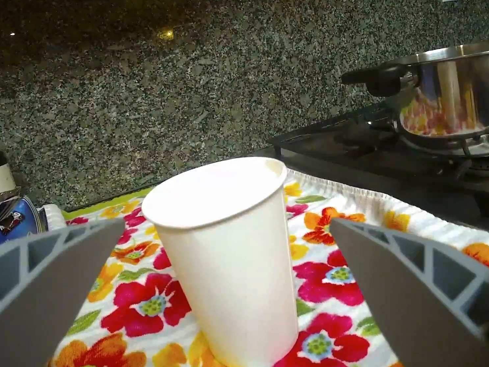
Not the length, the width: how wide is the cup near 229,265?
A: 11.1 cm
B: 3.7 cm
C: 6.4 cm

C

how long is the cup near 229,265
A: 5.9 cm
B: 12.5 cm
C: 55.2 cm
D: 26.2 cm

B

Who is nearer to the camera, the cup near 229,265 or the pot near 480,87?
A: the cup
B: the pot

A

